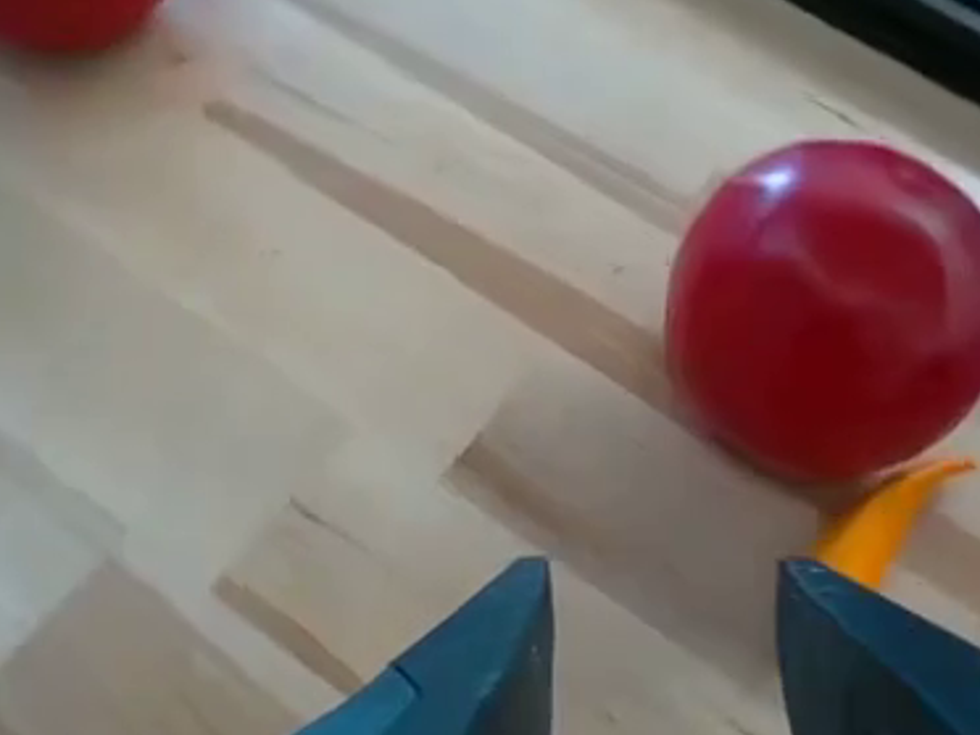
(1) If a grasp were aimed at the exact centre of this view, on which side of the gripper would the thin orange carrot be, left or right?
Solution: right
(2) To move the red tomato at (836, 301) toward the middle of the image, do I slide it left or right?
Solution: left
(3) Plotting raw top-origin pixel (x, y) centers on a standard y-up chart, which point sits nearer the chart's top, the thin orange carrot or the red tomato at (836, 301)?
Solution: the thin orange carrot
(4) If you crop this photo from the top edge downward, is the thin orange carrot the last of the two to be cut away, compared with the red tomato at (836, 301)?
Solution: yes
(5) The red tomato at (836, 301) should sit in the middle of the final image. Trimming is not allowed, only adding canvas: which side, left or right?
Solution: right
